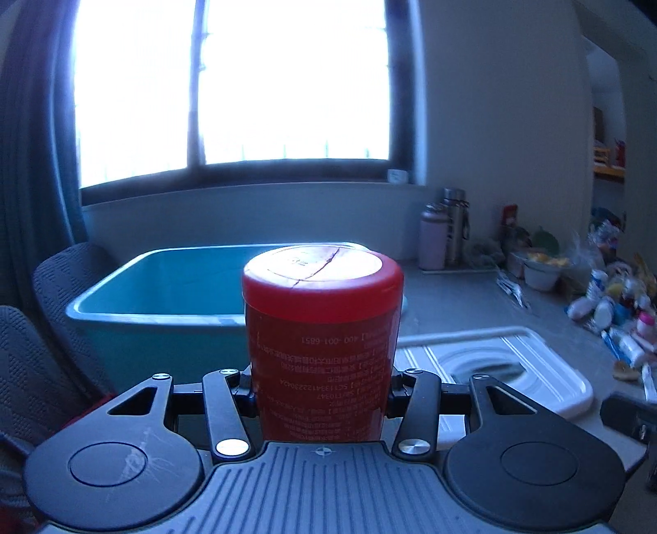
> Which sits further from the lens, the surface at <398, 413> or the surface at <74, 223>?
The surface at <74, 223>
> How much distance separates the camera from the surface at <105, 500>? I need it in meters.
Around 0.036 m
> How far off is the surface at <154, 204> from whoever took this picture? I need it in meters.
Around 0.837 m
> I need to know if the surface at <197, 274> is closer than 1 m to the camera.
Yep
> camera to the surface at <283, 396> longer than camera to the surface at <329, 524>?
Yep
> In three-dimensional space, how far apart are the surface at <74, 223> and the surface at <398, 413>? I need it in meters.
Around 1.089 m
